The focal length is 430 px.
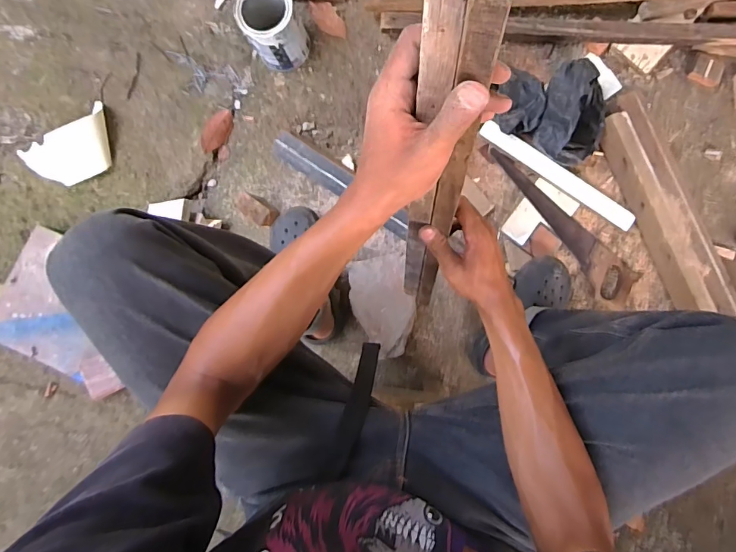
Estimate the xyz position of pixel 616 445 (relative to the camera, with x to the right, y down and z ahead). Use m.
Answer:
(0.259, 0.176, 0.436)

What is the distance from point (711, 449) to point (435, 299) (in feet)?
1.801

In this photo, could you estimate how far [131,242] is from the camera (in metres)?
0.433

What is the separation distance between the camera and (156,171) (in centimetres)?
96.5

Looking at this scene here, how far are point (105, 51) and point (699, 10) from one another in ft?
4.121

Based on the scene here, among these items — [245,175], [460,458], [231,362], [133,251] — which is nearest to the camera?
[231,362]

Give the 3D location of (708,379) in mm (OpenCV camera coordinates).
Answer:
(334, 102, 405)

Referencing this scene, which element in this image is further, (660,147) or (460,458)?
(660,147)

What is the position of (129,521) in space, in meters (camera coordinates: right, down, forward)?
(-0.146, 0.151, 0.274)

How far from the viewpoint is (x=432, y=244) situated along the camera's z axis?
18.36 inches

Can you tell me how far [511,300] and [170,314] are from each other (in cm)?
36.0

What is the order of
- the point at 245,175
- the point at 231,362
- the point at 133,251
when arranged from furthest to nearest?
the point at 245,175 > the point at 133,251 > the point at 231,362

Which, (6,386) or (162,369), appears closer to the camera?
(162,369)

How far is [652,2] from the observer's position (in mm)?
831

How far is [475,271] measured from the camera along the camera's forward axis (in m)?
0.463

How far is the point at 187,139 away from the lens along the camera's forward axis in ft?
3.152

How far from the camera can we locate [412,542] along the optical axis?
0.401 meters

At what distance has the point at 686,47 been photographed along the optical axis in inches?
34.56

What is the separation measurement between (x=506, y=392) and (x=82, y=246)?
17.60 inches

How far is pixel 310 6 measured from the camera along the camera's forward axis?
0.929 meters

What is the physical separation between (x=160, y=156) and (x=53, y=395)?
544mm

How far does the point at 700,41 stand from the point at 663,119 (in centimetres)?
16.0

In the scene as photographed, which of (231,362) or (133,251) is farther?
(133,251)
